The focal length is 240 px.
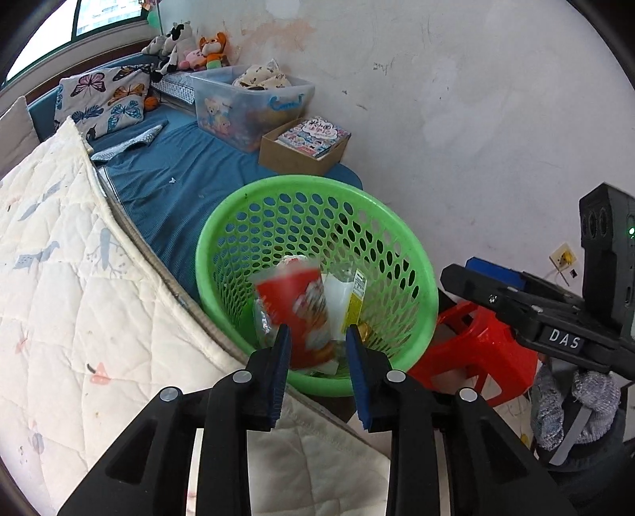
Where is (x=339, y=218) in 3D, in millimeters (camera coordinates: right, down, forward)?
(33, -78, 358)

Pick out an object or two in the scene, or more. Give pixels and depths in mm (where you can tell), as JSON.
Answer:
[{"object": "green perforated basket", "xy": [412, 273], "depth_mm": 304}, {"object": "blurred red snack can", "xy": [295, 314], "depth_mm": 248}, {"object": "quilted cream bedspread", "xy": [79, 286]}, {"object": "red plastic stool", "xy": [472, 341], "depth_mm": 533}, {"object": "blue mattress", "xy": [187, 182], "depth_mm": 633}, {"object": "yellow label", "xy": [353, 303], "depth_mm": 338}]

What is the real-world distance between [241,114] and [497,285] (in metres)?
0.840

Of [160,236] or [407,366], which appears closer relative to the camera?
[407,366]

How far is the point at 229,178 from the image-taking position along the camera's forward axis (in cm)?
67.9

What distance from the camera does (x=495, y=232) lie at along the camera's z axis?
680 millimetres

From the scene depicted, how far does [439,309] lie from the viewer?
3.291 feet

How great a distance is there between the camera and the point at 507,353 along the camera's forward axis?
465 mm

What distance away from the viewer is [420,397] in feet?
0.217

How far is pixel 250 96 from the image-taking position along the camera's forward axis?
598 mm

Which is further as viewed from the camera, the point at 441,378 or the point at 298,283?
the point at 441,378

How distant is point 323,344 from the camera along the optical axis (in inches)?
10.29

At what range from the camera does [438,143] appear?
24.99 inches

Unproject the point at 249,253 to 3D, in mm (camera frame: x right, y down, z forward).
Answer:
(-97, -25, 341)

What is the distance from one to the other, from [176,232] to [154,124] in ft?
2.394

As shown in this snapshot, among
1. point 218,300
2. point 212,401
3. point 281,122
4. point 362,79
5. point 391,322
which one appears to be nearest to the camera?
point 212,401

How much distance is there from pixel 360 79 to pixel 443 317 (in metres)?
0.936

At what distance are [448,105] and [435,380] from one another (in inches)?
37.37
